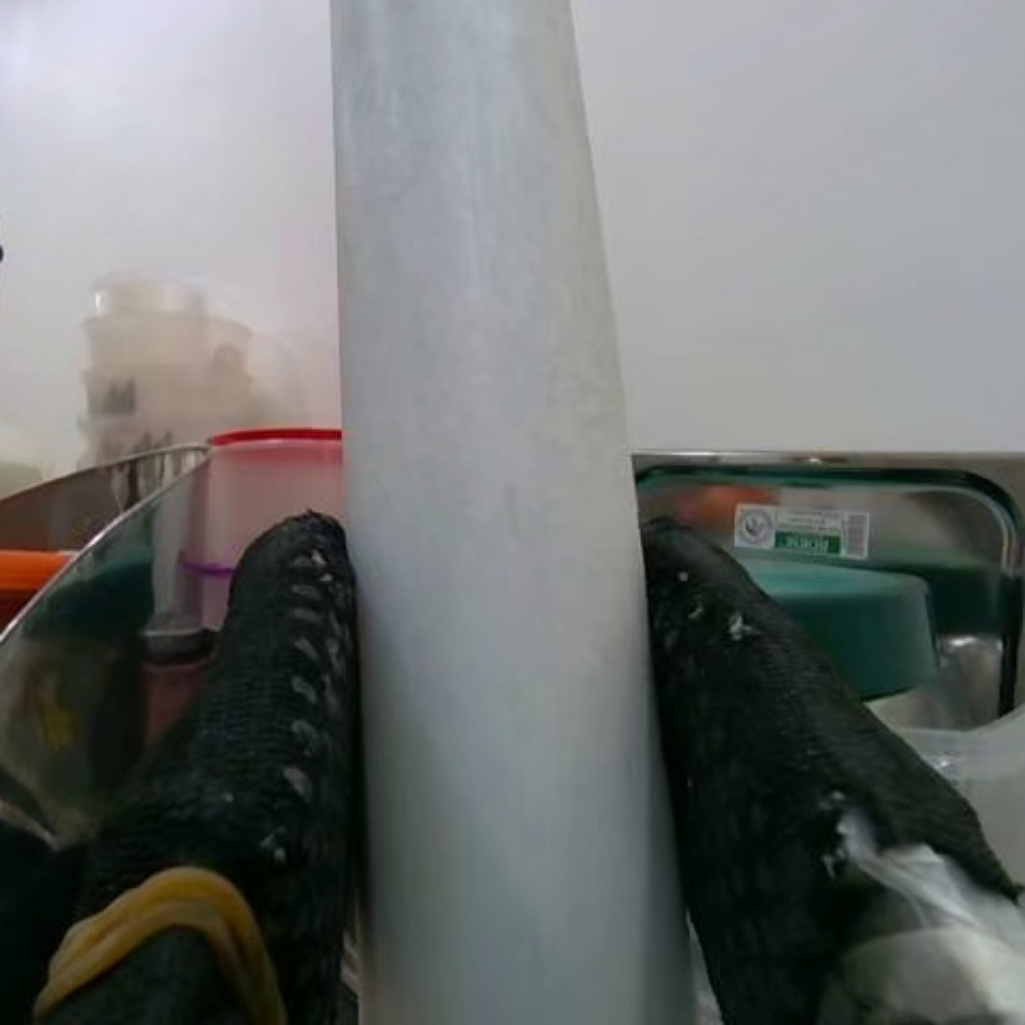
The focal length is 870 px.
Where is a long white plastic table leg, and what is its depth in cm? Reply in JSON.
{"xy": [481, 426], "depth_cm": 8.3}
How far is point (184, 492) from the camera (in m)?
0.546
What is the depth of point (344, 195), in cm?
9.5
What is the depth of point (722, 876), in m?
0.065
